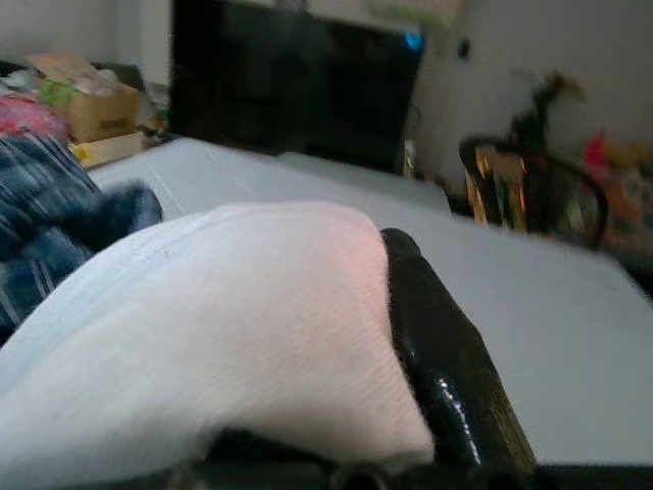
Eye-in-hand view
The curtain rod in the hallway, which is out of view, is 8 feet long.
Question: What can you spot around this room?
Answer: I can see a white cloth, a blue plaid fabric, a pale tabletop, a large black screen, a cardboard box, a dark chair and what looks like a plant.

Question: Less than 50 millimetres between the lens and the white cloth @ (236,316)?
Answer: no

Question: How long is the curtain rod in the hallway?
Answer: The curtain rod in the hallway is 8 feet long.

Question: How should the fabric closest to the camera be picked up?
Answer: Pinch a fold of it gently and lift slowly, so the soft material doesn't snag or slip away.

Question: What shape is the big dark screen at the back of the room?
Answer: It is a wide rectangle.

